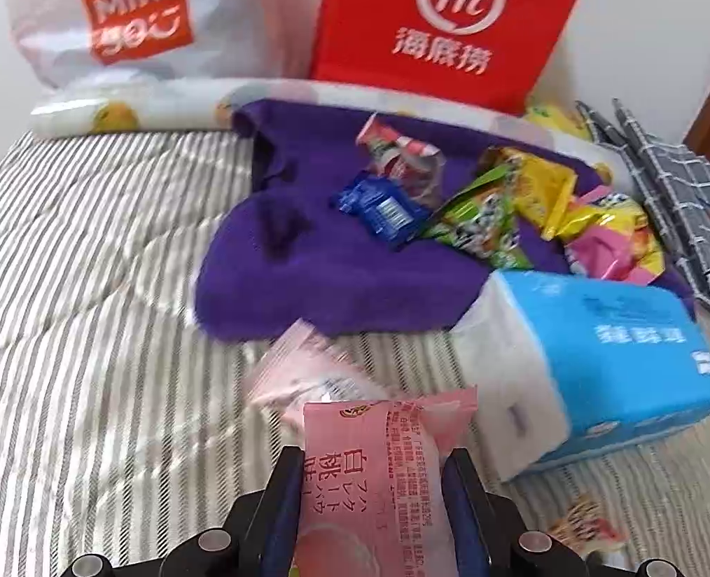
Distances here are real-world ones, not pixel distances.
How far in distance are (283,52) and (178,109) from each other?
0.419ft

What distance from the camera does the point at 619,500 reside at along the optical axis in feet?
0.58

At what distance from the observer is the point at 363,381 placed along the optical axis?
0.18 m

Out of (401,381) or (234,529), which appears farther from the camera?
(401,381)

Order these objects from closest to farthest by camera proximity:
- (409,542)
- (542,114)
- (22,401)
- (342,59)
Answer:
(409,542) → (22,401) → (342,59) → (542,114)

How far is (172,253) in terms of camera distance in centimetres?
23.7

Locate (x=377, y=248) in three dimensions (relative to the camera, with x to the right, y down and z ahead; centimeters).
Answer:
(1.3, -2.4, 26.0)

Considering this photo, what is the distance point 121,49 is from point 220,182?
165 millimetres

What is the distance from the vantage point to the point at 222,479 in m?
0.15

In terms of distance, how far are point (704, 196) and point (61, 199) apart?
75.6 cm

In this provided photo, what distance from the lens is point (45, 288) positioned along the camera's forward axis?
7.91 inches

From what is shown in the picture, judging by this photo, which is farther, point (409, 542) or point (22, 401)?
point (22, 401)

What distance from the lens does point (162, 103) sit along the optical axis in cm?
30.7

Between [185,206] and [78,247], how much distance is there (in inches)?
2.99

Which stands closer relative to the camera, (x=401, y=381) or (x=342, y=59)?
(x=401, y=381)

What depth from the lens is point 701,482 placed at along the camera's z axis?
7.57 inches

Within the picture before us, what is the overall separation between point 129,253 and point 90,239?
3.5 cm

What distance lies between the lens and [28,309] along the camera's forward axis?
0.620 feet

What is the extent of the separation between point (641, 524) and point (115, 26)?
0.51m

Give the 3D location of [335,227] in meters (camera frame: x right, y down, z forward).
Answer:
(-0.012, -0.037, 0.264)

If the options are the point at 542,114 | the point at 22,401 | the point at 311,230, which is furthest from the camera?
the point at 542,114

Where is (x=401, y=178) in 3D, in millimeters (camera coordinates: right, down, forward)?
(30, -73, 277)

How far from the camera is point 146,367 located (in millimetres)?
183
